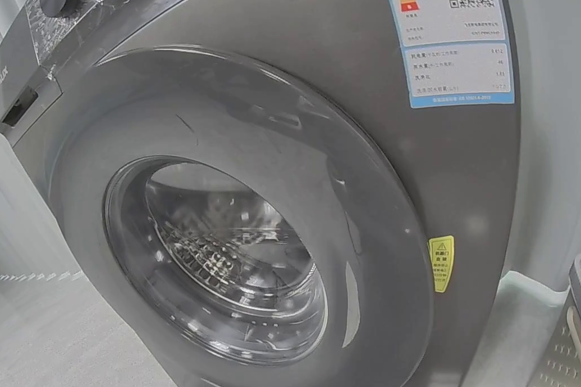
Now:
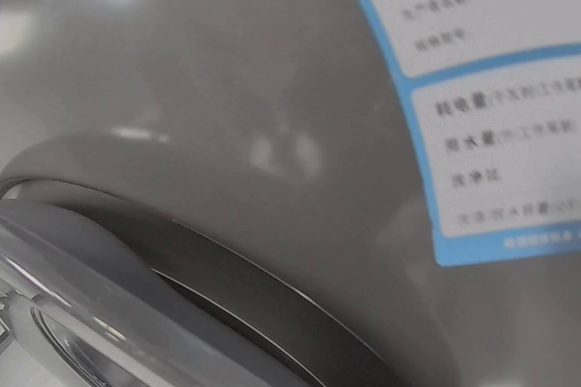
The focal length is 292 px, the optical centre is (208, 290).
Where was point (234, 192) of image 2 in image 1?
[343, 73]
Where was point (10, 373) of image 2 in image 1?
out of view
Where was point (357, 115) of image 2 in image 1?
[392, 53]
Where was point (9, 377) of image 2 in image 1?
out of view
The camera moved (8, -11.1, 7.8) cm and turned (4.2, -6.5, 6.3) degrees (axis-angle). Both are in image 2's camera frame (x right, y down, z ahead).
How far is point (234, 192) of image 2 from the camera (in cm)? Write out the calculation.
Match in image 1: (343, 73)
Lens distortion: too large to triangulate
Depth by eye ≈ 6.9 cm
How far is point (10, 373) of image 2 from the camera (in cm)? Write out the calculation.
Match in image 1: out of view, so can't triangulate
Depth by eye ≈ 219.9 cm
